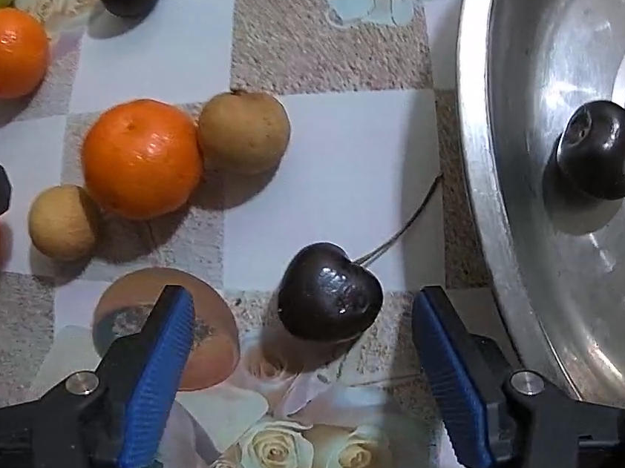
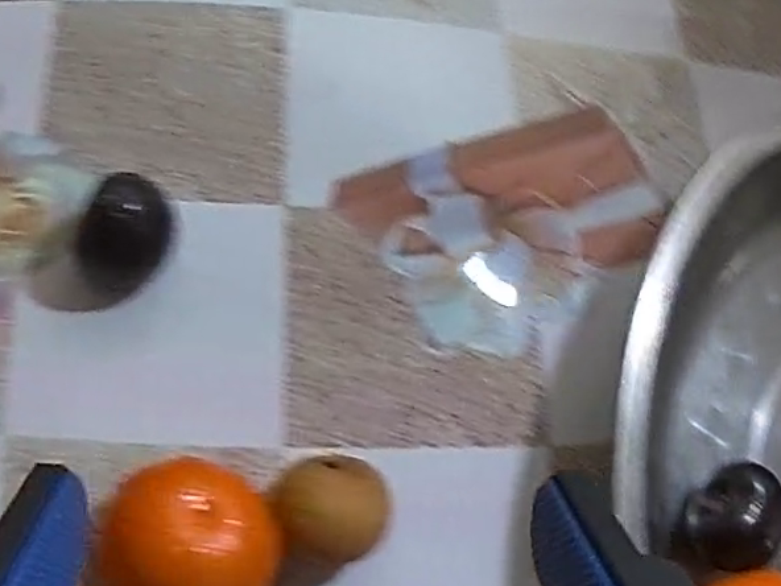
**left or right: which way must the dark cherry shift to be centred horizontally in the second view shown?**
right

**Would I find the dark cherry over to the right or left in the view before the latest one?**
right

